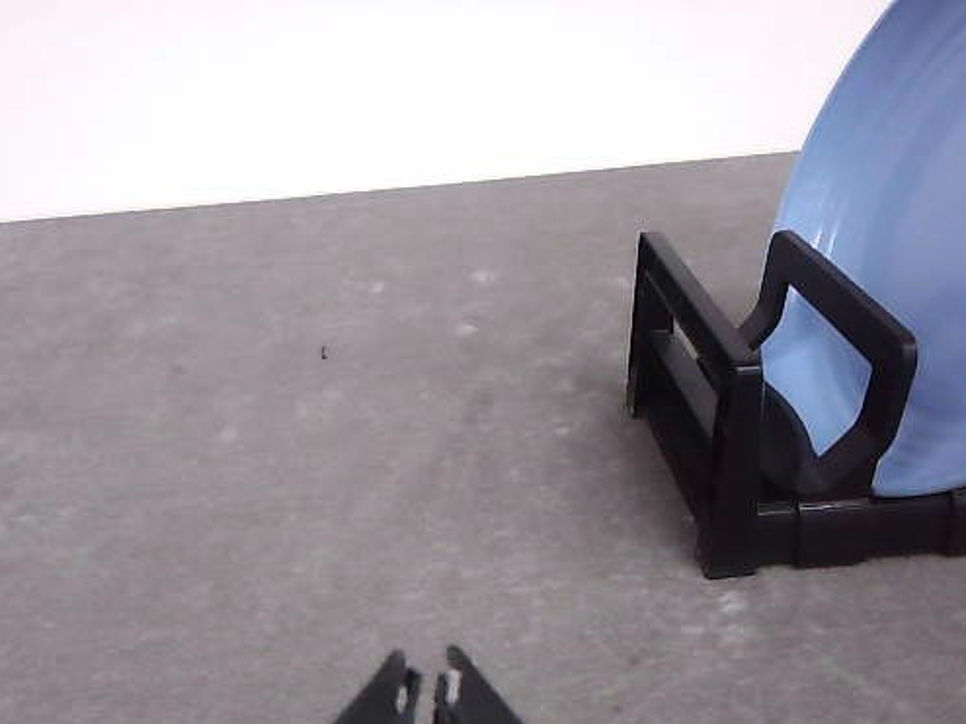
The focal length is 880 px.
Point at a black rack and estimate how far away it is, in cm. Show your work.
Location: (765, 498)
Endpoints: (807, 245), (837, 564)
Size in the image = √((837 - 807)² + (564 - 245)²) = 320 px
Real size ≈ 11.7 cm
Distance from the camera = focal length · real size / size in the image = 880 · 11.7 / 320 = 32.2 cm
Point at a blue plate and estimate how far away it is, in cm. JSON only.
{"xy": [904, 190], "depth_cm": 35.0}
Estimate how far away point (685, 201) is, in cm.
62.1
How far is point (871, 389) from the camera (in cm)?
28.5
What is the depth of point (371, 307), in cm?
51.6
